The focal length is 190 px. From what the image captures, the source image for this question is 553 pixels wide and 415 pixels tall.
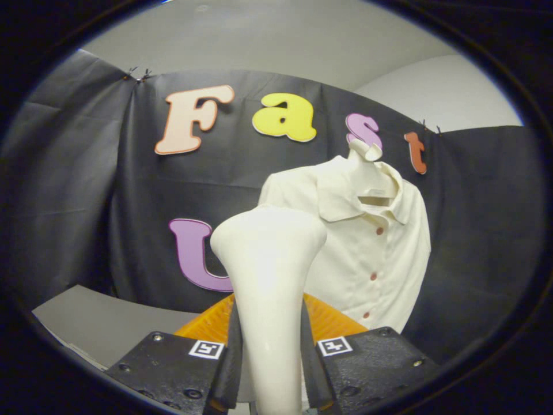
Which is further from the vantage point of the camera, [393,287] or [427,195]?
[427,195]

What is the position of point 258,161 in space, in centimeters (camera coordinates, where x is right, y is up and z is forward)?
(-5.6, 17.2, 59.0)

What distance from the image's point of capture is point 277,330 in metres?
0.091

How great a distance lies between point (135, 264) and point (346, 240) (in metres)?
0.661

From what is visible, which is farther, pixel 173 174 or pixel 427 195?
pixel 427 195

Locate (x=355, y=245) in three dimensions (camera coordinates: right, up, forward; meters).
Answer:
(0.132, -0.071, 0.288)

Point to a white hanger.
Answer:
[366, 151]

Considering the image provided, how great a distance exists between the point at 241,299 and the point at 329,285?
21.1 cm

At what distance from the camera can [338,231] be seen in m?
0.284

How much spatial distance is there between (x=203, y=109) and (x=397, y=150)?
858 millimetres

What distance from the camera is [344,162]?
30.8 centimetres

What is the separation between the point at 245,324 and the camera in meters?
0.095

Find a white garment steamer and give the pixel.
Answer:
(269,288)

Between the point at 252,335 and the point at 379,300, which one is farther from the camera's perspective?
the point at 379,300

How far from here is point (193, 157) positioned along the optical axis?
1.755 ft

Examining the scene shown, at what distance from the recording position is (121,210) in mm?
449

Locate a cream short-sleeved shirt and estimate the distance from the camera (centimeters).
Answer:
(382, 248), 29.7 centimeters

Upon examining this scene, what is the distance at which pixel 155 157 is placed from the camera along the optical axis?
0.500m

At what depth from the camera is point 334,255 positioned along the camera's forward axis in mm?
278

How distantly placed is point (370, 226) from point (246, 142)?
18.82 inches
